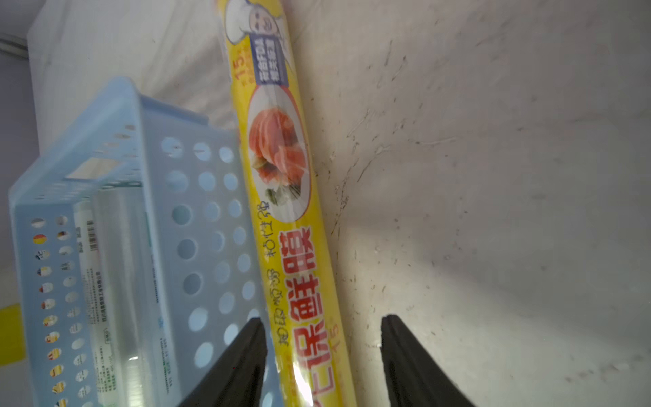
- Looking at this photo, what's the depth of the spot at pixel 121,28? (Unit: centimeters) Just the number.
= 26.1
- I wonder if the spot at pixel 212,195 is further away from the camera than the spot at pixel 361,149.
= nope
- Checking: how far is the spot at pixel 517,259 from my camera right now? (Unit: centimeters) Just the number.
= 10.2
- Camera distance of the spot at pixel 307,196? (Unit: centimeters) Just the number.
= 12.1
